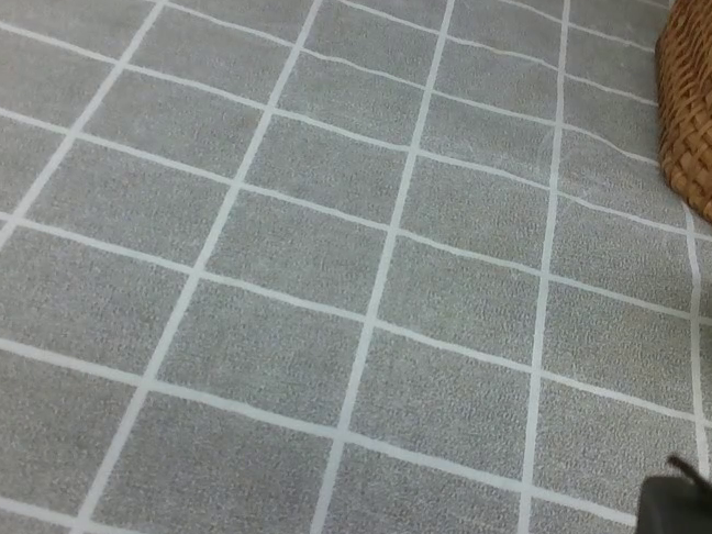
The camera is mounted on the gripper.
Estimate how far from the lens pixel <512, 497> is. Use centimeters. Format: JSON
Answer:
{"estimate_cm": 23.6}
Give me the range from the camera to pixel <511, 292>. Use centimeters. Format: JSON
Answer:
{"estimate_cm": 28.7}
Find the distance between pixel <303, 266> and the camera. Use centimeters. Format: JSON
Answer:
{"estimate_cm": 27.4}
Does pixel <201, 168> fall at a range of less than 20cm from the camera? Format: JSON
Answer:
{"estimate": false}
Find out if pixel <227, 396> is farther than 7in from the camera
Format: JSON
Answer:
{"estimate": true}
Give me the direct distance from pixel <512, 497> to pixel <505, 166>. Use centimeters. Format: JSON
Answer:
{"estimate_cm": 13.0}
